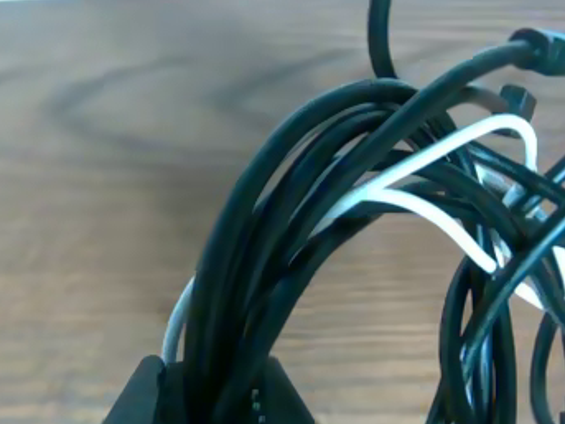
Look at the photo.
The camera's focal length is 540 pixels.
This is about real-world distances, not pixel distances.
The Euclidean distance from the point at <429, 319> to the point at <361, 268> measures 0.048 m.
The nearer to the camera, of the point at <499, 213> and the point at <9, 322>, is the point at <499, 213>.
From where the picture was taken, the point at <126, 129> is about 0.340 m away.
Of the point at <559, 155> and the point at <429, 319>, the one in front from the camera's view is the point at <429, 319>.
The Euclidean distance from the point at <9, 322> to the point at <559, 155> measures 0.367 m.
In this image, the depth of the point at <361, 268> is roughly 0.332 m.
